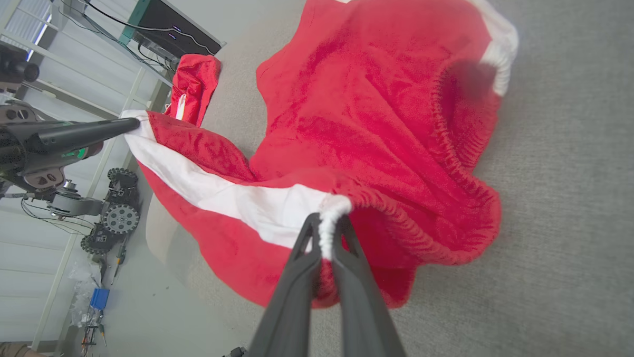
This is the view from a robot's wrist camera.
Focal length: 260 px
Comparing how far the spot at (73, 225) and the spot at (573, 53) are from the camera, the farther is the spot at (73, 225).
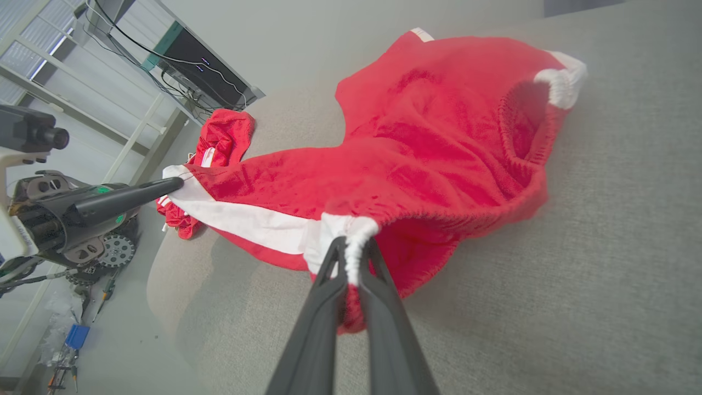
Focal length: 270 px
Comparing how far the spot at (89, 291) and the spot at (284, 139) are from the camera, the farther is the spot at (89, 291).
